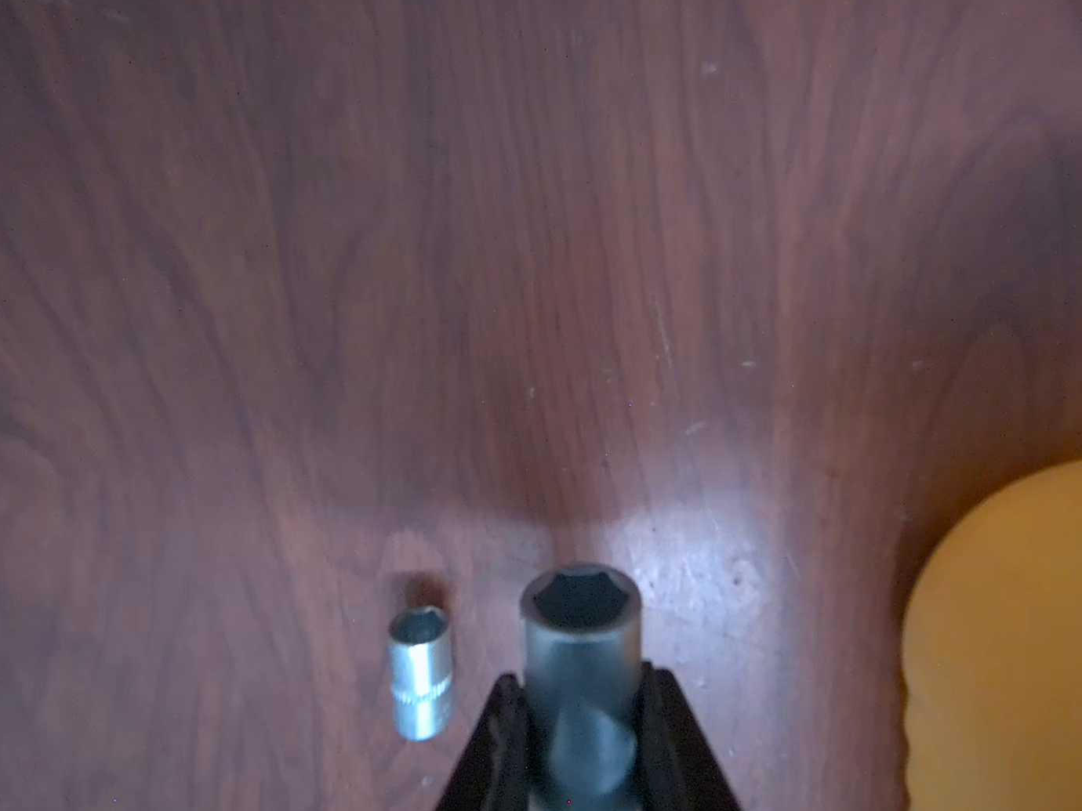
If arms enter from the left and right edges of the photo and the nearer arm always does the grasp, should the left arm take the storage box at (1067, 595)? Answer: no
To touch the dark socket at (585, 631) and then the short socket at (420, 674), should the gripper travel to the left or right? Answer: left
Does the dark socket at (585, 631) fail to be farther from the lens than the short socket at (420, 674)? Answer: yes
After the wrist spins the camera half a turn around its viewing axis, where would the short socket at (420, 674) be relative to the dark socket at (585, 631): left or right? Answer: right
